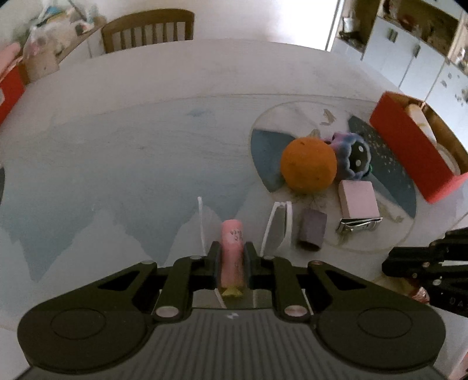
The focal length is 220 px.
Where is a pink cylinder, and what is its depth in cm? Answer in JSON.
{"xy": [232, 248], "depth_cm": 13.8}
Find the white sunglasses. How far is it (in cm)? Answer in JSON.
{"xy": [278, 224], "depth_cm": 18.8}
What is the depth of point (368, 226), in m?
0.189
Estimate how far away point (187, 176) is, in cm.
21.0
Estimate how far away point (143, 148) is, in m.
0.228
